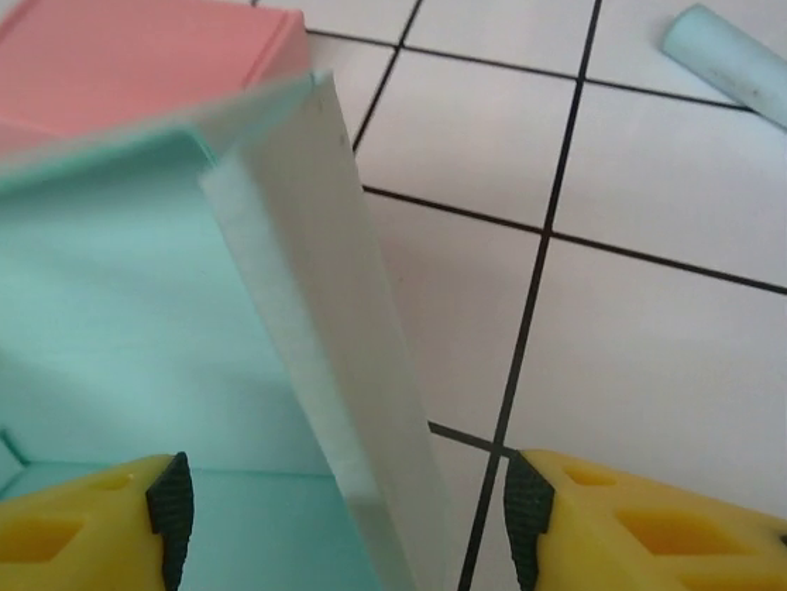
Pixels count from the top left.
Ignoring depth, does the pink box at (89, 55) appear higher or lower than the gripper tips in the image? Higher
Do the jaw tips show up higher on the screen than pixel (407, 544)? Yes
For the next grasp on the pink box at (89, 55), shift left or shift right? Left
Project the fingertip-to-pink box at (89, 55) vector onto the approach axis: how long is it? ~22.0 cm
